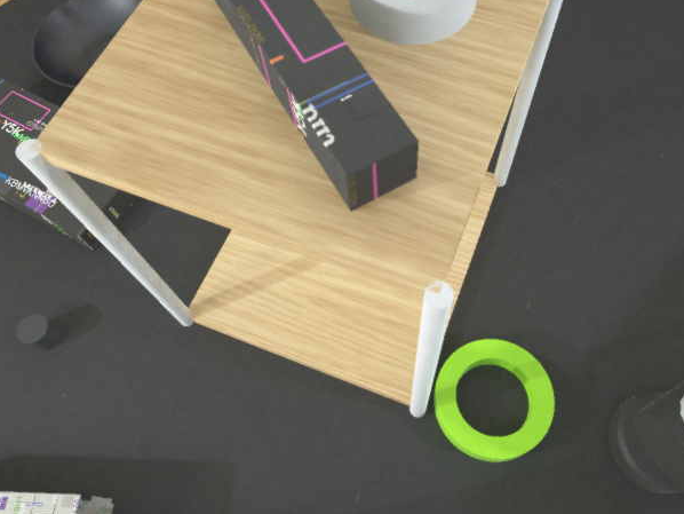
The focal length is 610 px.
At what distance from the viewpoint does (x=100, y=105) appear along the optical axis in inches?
15.60

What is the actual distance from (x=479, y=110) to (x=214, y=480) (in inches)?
17.22

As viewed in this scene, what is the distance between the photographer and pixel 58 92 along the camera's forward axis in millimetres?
825

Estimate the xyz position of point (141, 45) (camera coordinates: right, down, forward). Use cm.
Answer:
(-13.4, -14.2, 41.6)

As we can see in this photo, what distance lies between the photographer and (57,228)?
2.366 ft

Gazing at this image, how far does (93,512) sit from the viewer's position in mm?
566

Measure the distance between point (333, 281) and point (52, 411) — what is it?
314 millimetres

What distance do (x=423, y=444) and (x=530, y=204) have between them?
11.79 inches

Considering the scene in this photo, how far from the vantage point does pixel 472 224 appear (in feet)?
2.249

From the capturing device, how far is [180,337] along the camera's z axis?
67.1cm

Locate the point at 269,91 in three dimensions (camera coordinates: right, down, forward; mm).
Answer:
(-46, -106, 392)

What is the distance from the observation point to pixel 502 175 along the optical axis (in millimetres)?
694

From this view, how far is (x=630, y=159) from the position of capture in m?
0.719

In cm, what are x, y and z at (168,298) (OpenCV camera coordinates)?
(-16.6, 3.9, 60.5)

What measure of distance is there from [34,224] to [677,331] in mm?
731

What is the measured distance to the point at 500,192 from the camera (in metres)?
0.714

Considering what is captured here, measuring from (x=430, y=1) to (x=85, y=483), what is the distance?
1.775 ft
